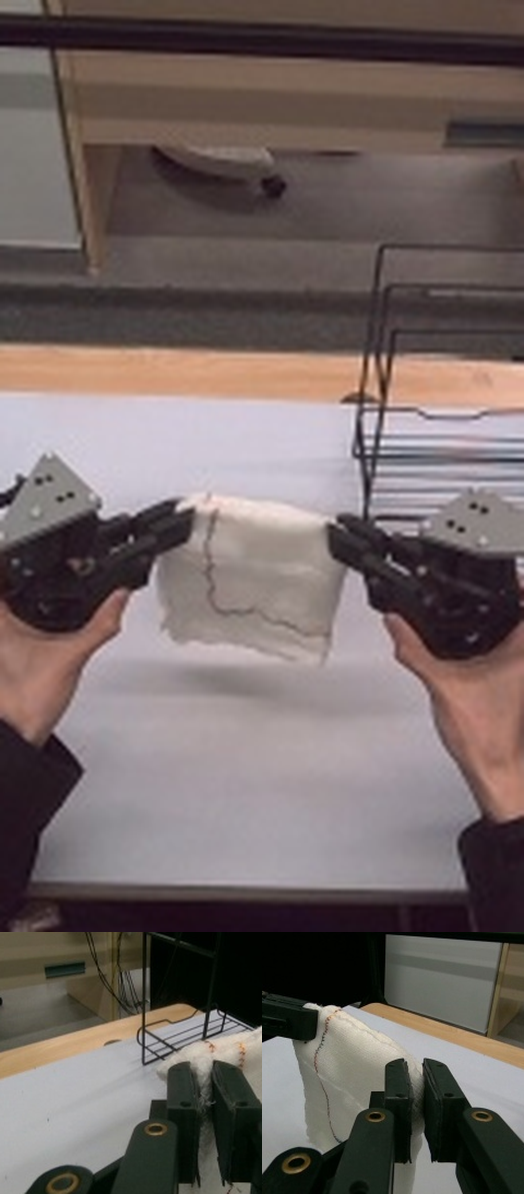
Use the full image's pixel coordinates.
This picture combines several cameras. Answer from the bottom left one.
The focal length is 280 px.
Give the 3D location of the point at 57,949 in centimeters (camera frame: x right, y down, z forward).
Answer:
(-34.5, -54.4, 141.2)

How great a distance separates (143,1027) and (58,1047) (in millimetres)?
182

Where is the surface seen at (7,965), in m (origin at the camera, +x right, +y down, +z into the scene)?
(-0.539, -0.429, 1.338)

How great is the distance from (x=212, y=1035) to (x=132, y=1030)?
15.7 centimetres

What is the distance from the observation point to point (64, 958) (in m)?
1.455

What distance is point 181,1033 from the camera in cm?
51.5

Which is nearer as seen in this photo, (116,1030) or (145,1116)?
(145,1116)

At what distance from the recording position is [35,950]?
4.490 feet

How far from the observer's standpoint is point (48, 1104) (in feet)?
1.184

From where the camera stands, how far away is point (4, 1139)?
0.317 metres

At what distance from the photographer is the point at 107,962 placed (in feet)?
5.182

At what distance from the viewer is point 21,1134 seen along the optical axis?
0.323 metres

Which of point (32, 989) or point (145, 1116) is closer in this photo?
point (145, 1116)

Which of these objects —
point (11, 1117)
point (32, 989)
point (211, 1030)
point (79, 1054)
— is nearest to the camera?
point (11, 1117)

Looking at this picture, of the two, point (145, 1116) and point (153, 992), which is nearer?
point (145, 1116)

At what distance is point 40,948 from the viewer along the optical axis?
137.2 cm

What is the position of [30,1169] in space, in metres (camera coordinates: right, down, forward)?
(-0.097, 0.104, 0.287)

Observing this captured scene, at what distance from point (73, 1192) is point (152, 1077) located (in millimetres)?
352

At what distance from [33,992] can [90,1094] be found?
195.6 centimetres

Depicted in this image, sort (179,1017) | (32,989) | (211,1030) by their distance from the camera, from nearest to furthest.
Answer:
1. (211,1030)
2. (179,1017)
3. (32,989)

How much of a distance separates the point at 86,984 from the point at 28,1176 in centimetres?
171.3

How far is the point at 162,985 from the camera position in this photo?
59.77 inches

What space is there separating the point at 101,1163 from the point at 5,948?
127.6 cm
